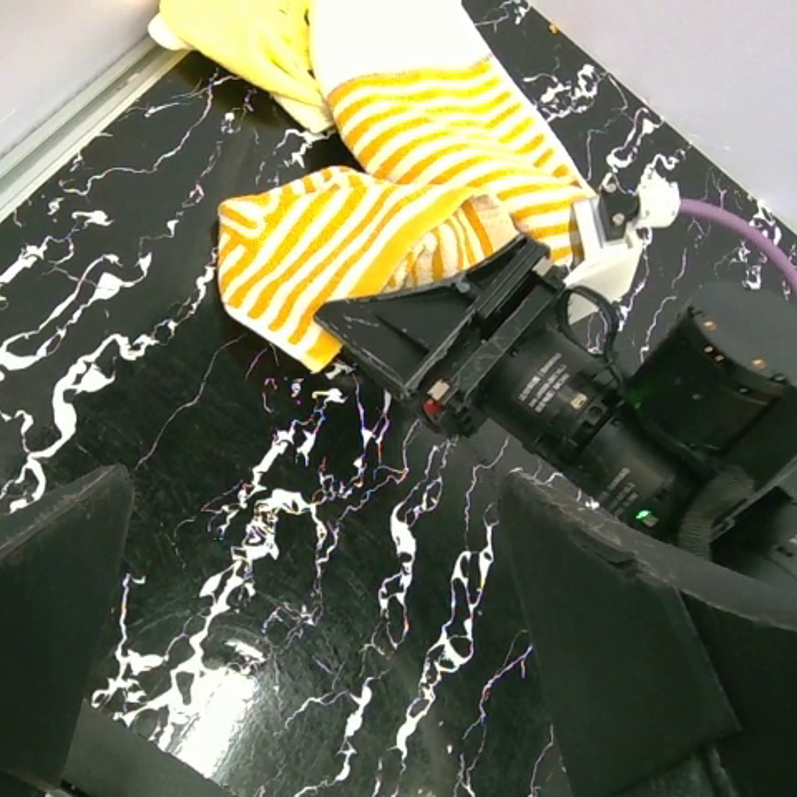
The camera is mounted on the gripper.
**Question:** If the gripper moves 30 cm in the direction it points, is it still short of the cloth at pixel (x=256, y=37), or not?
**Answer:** yes

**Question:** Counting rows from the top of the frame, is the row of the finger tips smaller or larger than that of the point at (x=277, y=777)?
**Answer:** smaller

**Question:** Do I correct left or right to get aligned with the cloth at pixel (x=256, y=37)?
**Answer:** left

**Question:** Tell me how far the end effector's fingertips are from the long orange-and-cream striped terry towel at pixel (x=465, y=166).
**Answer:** 35.3 cm

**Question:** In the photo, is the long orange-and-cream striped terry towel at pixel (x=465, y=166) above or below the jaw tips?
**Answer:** above

